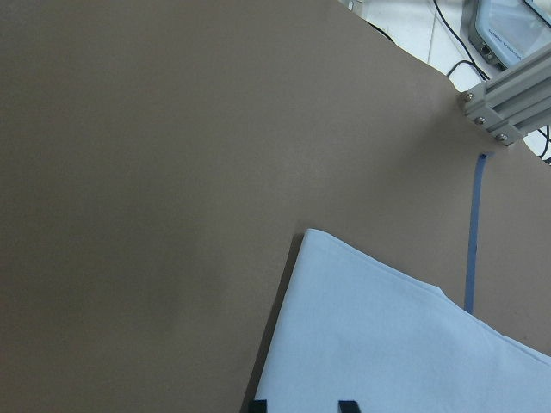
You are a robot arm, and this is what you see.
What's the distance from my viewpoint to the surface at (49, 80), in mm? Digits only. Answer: 220
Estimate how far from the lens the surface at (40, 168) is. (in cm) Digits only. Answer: 20.4
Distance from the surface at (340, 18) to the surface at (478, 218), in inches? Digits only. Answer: 8.6
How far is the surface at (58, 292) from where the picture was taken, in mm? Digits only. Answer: 191
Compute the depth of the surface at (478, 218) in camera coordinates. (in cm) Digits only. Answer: 36.3
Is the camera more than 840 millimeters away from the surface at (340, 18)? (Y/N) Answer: N
